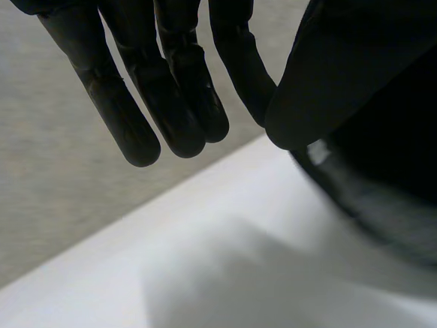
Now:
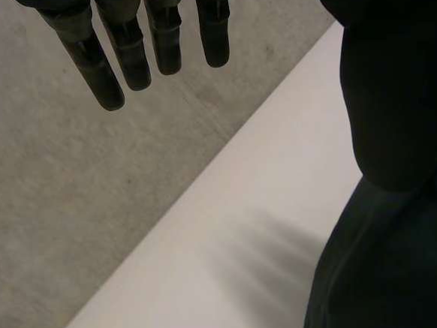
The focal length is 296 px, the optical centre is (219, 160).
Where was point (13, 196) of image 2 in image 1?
out of view
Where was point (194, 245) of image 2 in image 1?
[136, 250]
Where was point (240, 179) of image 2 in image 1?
[226, 186]
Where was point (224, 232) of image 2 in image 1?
[179, 239]
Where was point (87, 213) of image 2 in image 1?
[35, 181]
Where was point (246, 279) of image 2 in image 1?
[175, 306]
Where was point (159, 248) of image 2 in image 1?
[99, 248]
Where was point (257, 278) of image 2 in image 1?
[190, 309]
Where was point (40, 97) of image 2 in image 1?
[31, 32]
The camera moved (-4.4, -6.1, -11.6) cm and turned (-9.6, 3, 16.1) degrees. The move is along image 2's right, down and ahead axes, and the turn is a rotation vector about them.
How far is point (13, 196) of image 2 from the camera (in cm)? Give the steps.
In image 1: out of view, so can't triangulate
Estimated depth ≈ 50.1 cm
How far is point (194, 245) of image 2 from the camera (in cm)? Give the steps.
In image 1: (136, 250)
Lens distortion: small
Corrected for the turn = (136, 250) rotated by (9.6, -3, -16.1) degrees = (144, 220)
Shift in x = 144 - 194 = -50 px
Pixels from centre = 144 - 219 = -75 px
Depth = (focal length × move right - pixels from centre × move ahead) / shift = (296 × (-4.4) - (-75) × (-11.6)) / (-50) = (-1302.4 - 870) / (-50) = -2172.4 / (-50) = 43.4 cm
